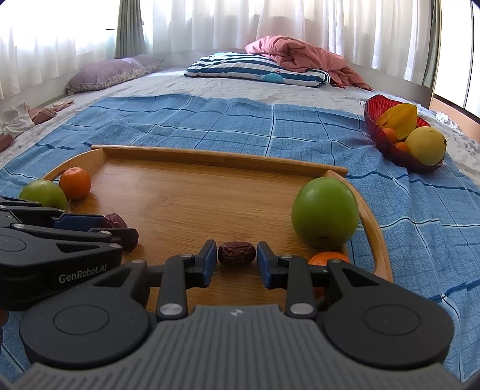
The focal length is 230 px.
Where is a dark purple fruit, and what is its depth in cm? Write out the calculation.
Location: (234, 253)
Opposite edges: (236, 241), (236, 266)
Span in pixels = 266 - 241 = 25 px
Actual span ≈ 1.9 cm
Depth = focal length · actual span / span in pixels = 230 · 1.9 / 25 = 17.5 cm
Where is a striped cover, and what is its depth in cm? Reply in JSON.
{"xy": [252, 67], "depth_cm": 93.9}
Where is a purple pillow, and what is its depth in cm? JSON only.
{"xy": [102, 75], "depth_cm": 97.6}
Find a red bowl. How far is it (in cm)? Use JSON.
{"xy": [377, 104], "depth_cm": 41.3}
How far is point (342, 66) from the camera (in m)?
1.110
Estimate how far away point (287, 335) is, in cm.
4.6
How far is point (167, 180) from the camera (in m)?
0.260
